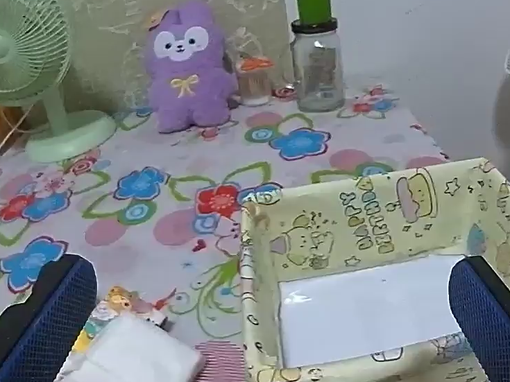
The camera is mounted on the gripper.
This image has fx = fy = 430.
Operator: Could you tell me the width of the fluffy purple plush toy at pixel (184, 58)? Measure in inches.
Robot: About 4.9 inches
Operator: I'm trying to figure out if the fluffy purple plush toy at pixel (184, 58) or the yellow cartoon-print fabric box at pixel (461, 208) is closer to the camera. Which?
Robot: The yellow cartoon-print fabric box
